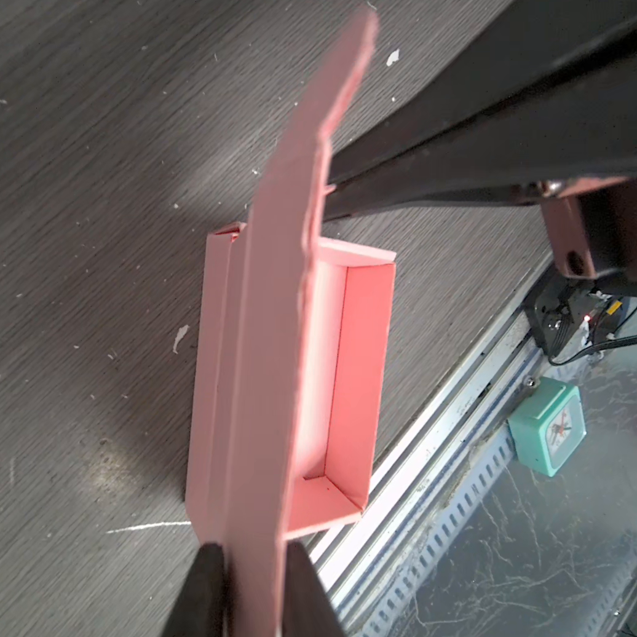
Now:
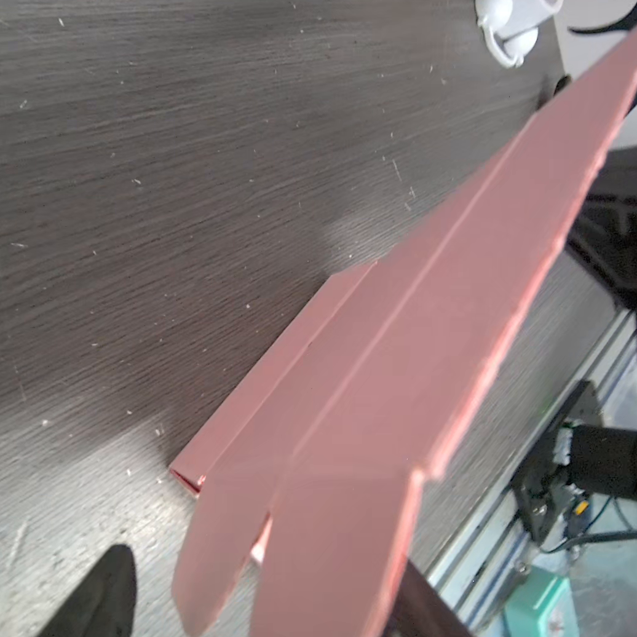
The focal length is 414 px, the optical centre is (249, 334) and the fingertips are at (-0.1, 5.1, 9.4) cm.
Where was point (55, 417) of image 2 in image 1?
[6, 369]
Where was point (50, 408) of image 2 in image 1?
out of view
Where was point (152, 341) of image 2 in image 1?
[78, 274]
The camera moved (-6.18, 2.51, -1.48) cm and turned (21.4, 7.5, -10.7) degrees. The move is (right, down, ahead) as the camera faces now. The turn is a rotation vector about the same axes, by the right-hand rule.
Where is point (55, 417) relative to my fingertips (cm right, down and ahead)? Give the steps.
Match in image 1: (6, 369)
Lens distortion: small
Corrected for the turn = (6, 369) rotated by (-21.4, -7.5, 10.7) degrees = (-120, 486)
Shift in x = -120 - 55 = -175 px
Pixels from centre = -120 - 249 = -369 px
Depth = (focal length × move right - pixels from centre × move ahead) / shift = (414 × (-6.18) - (-369) × (-1.48)) / (-175) = (-2558.52 - 546.12) / (-175) = -3104.64 / (-175) = 17.7 cm
Right of the camera ≈ -8.4 cm
Down from the camera ≈ 3.4 cm
From the fingertips = (right, down, depth) - fingertips = (-8.4, 3.4, 17.7) - (-0.1, 5.1, 9.4) = (-8.3, -1.7, 8.3) cm
Between the fingers? no
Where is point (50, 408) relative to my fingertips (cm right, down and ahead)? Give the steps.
Match in image 1: out of view, so can't triangulate
Depth ≈ 17.7 cm
Right of the camera ≈ -8.5 cm
Down from the camera ≈ 3.0 cm
From the fingertips = (right, down, depth) - fingertips = (-8.5, 3.0, 17.7) - (-0.1, 5.1, 9.4) = (-8.4, -2.1, 8.3) cm
Between the fingers? no
